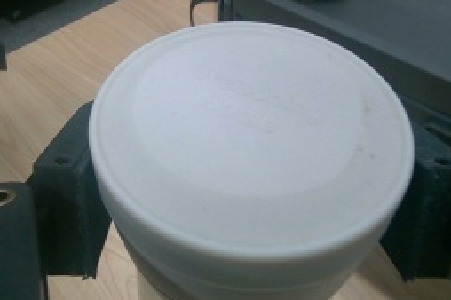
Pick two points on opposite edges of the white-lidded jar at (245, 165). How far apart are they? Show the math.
Physical span ≈ 5.4 cm
Opposite edges: (94, 165), (411, 165)
Apparent span = 411 - 94 = 317 px
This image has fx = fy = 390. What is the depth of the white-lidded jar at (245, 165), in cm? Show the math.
Depth = focal length × physical span / apparent span = 390 × 5.4 / 317 = 6.6 cm
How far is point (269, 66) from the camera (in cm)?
8.5
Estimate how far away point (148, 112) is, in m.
0.07
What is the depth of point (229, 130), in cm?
7.1
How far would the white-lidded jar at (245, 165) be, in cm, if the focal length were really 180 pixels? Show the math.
Depth = focal length × physical span / apparent span = 180 × 5.4 / 317 = 3.1 cm
